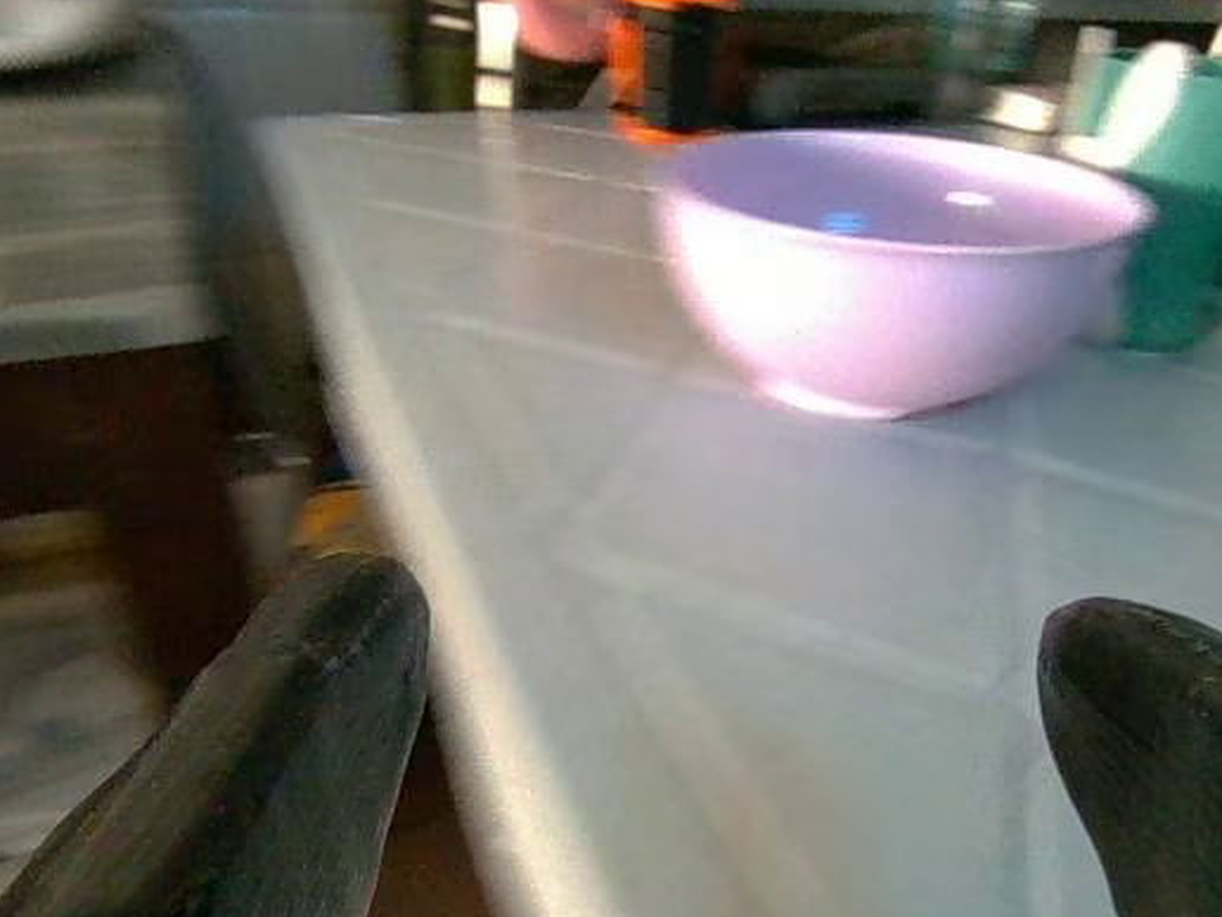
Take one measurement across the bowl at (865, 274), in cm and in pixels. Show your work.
True size ≈ 13.0 cm
Opposite edges: (668, 264), (1112, 288)
Size in pixels = sqrt((1112 - 668)^2 + (288 - 264)^2) = 445 px
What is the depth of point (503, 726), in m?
0.189
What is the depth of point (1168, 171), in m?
0.315
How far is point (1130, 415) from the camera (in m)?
0.313
